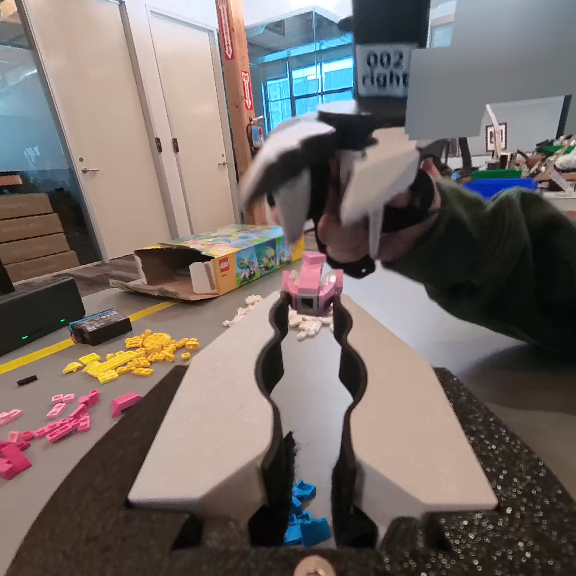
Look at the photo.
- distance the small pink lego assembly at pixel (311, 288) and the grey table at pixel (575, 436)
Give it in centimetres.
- 23 centimeters
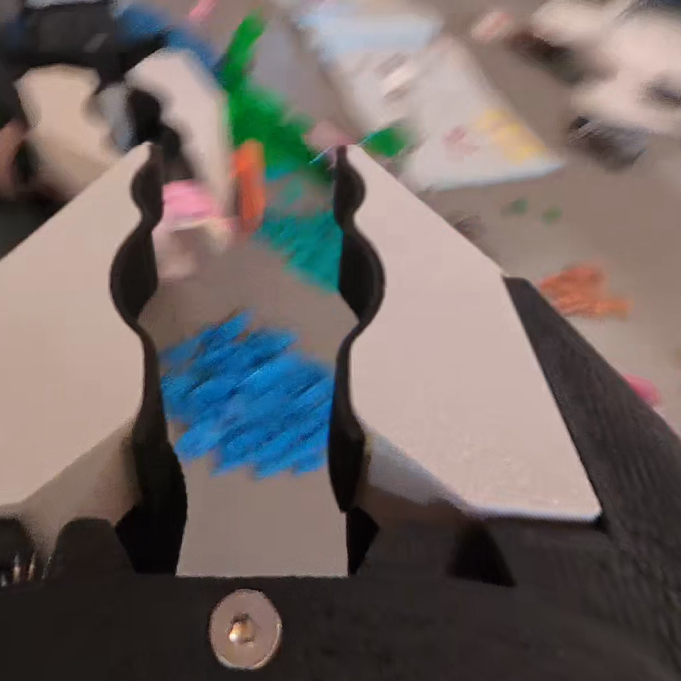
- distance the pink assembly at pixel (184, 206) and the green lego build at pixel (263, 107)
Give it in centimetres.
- 29 centimeters
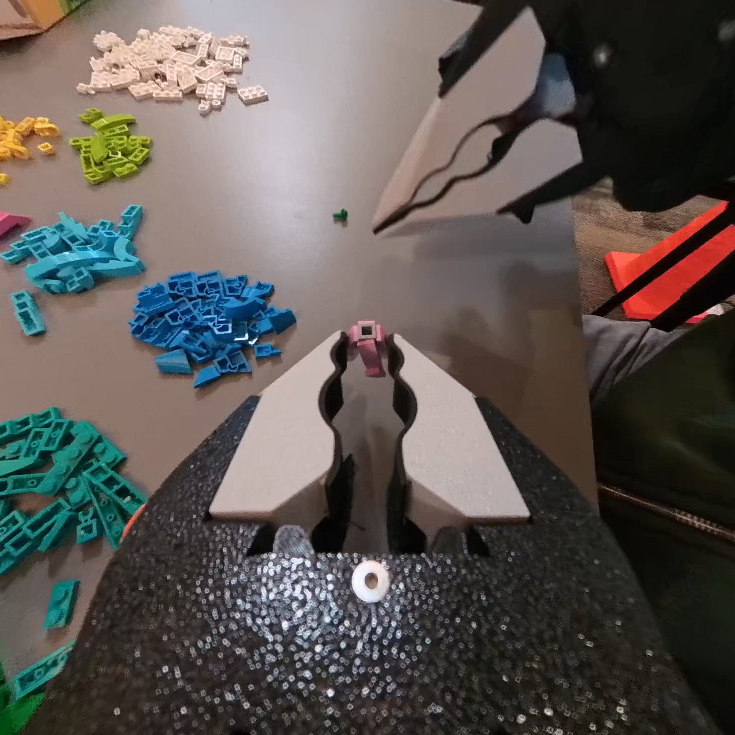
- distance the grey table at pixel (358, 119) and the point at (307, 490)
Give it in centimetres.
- 35 centimeters
